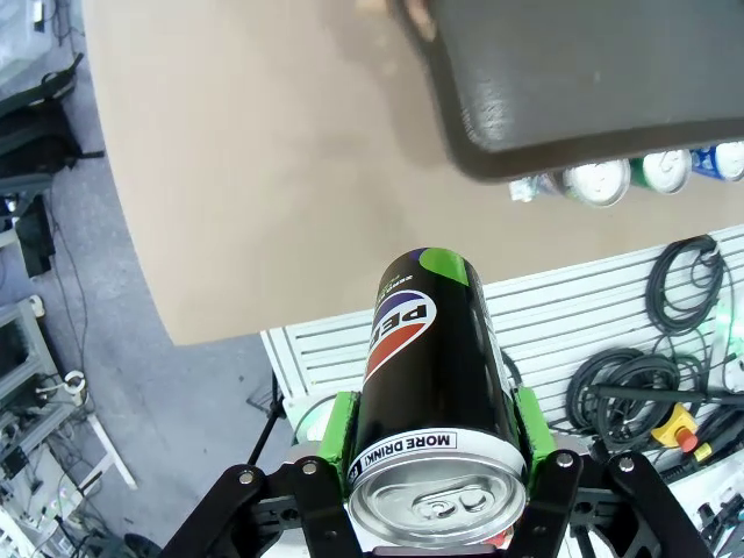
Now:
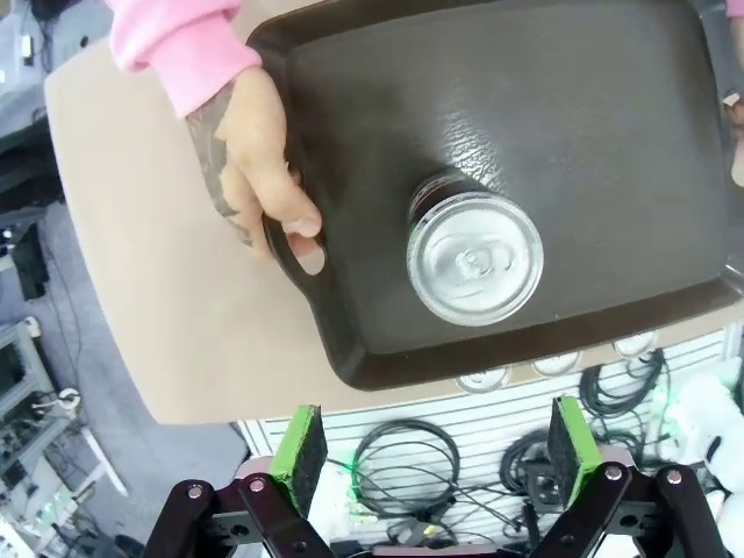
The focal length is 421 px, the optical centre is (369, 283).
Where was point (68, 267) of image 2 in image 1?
[74, 240]
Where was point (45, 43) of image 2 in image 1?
[57, 10]
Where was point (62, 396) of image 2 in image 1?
[67, 380]
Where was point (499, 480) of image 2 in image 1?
[565, 416]
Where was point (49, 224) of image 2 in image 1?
[55, 195]
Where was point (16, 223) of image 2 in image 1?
[22, 191]
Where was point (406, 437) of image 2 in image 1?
hidden
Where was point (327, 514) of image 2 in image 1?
hidden
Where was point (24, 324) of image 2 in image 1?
[28, 303]
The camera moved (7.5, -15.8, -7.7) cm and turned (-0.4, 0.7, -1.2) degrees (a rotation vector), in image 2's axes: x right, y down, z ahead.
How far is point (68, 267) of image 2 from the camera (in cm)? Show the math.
Same point in image 1: (74, 240)
Lens distortion: too large to triangulate
Depth ~ 158.2 cm
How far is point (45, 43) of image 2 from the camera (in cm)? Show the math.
Same point in image 1: (57, 10)
Lens distortion: too large to triangulate
Depth ~ 122.1 cm
